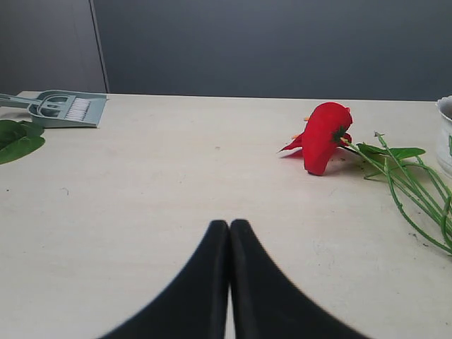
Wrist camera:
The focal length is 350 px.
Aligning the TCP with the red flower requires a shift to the right.
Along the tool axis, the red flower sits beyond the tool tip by 12 inches.
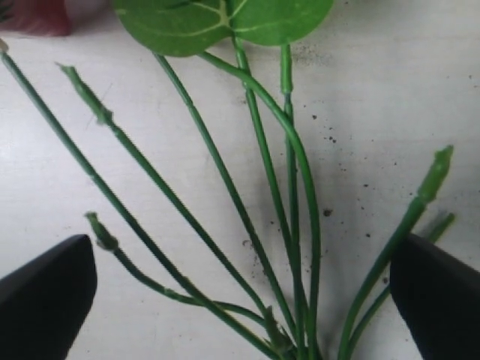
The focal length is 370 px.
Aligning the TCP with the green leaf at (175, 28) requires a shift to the left.
